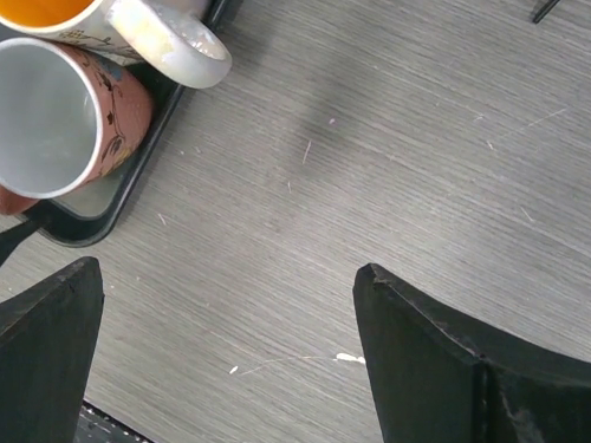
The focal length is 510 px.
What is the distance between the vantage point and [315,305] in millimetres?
359

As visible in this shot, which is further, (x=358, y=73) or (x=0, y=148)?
(x=358, y=73)

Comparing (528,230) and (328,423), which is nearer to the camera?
(528,230)

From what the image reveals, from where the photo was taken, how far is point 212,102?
335 mm

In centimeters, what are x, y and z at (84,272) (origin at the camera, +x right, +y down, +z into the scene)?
(-5.5, 1.3, 12.8)

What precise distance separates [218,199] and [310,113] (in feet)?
0.279

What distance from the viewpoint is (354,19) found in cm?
31.2

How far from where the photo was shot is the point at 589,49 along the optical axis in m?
0.300

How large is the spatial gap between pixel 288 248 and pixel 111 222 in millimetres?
124

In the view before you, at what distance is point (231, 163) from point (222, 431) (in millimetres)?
209

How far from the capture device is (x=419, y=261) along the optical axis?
342 mm

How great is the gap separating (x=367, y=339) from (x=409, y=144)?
0.206 meters

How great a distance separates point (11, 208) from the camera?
291mm

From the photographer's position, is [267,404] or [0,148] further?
[267,404]

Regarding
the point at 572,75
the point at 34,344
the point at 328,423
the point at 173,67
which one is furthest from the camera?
the point at 328,423

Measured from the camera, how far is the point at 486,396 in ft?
0.250

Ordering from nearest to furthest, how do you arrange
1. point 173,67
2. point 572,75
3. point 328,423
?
1. point 173,67
2. point 572,75
3. point 328,423

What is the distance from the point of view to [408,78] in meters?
0.316

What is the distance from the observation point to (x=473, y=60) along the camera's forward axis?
0.309m

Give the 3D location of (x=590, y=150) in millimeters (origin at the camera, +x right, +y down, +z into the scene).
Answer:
(169, -41, 313)

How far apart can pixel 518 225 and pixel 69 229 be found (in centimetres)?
30.1

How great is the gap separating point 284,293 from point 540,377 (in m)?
0.294

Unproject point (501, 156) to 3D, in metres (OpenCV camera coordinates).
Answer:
(0.122, -0.039, 0.320)
